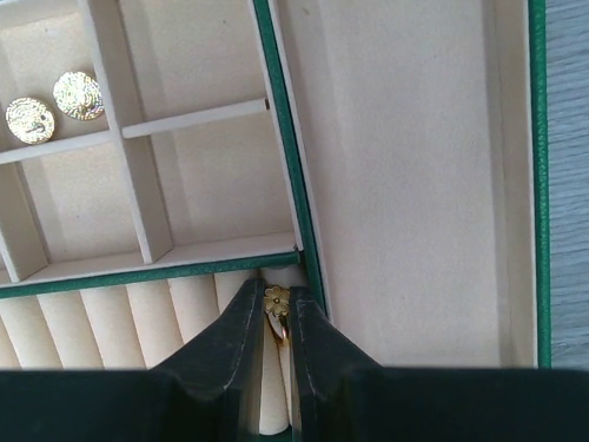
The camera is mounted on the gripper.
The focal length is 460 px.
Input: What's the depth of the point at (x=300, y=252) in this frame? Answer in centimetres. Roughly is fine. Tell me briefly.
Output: The point at (x=300, y=252) has a depth from the camera of 14 cm.
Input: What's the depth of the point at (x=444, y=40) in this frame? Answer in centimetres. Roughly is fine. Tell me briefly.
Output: The point at (x=444, y=40) has a depth from the camera of 14 cm.
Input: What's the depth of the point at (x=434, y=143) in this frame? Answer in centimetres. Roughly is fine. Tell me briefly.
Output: The point at (x=434, y=143) has a depth from the camera of 14 cm.
